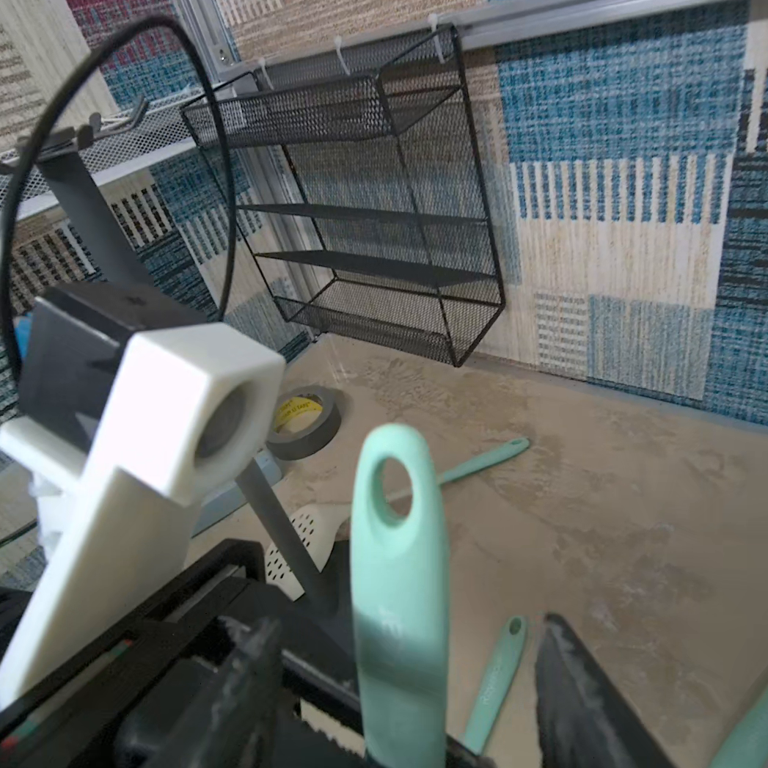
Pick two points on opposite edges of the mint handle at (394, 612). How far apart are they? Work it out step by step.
Actual size ≈ 2.2 cm
Edge pixels: (352, 612), (449, 612)
Size in the image = 449 - 352 = 97 px
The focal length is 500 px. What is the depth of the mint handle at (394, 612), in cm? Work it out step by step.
Distance from the camera = focal length × actual size / size in the image = 500 × 2.2 / 97 = 11.3 cm
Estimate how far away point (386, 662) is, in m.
0.109
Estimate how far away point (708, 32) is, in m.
0.387
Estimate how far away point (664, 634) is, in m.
0.386
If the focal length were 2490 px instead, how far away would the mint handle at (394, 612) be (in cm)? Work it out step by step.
Distance from the camera = focal length × actual size / size in the image = 2490 × 2.2 / 97 = 56.5 cm
